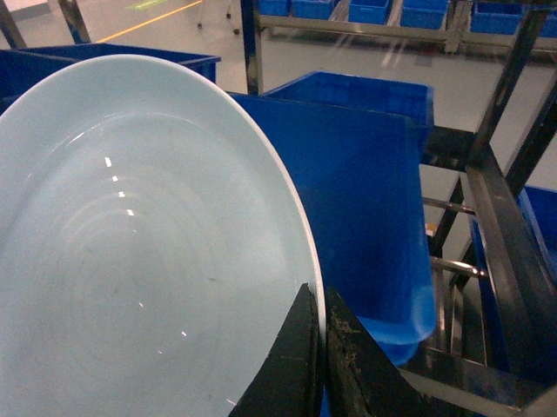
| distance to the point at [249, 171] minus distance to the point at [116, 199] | -27 millimeters |
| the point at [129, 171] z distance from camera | 138 millimeters |
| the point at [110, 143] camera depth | 140 millimeters |
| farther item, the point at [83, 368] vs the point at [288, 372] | the point at [83, 368] |
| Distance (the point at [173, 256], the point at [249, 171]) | 44 millimeters |
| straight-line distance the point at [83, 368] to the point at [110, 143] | 88 millimeters |
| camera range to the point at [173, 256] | 127 millimeters |
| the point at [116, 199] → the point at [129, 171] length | 13 millimeters |
